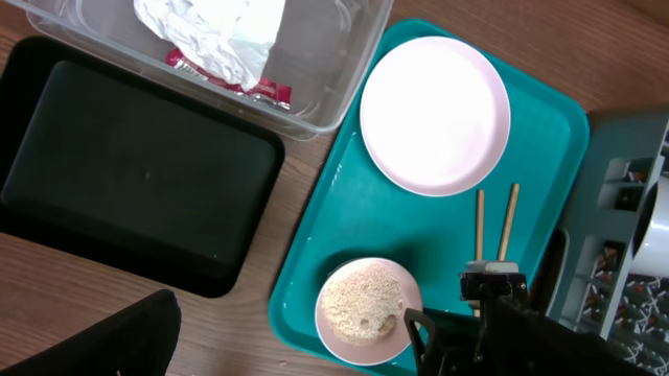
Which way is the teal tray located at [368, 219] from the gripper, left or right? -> right
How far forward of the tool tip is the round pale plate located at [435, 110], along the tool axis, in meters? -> 0.34
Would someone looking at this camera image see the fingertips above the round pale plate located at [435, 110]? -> no
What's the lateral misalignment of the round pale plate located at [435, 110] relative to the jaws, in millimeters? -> 122 right
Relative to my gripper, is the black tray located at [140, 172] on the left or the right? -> left
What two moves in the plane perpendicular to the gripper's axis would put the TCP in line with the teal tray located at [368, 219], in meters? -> 0.04 right / 0.14 down
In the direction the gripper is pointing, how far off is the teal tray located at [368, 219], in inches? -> 11
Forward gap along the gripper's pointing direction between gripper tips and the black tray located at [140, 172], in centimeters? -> 27
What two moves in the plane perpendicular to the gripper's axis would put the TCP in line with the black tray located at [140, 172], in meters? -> 0.21 left / 0.07 down
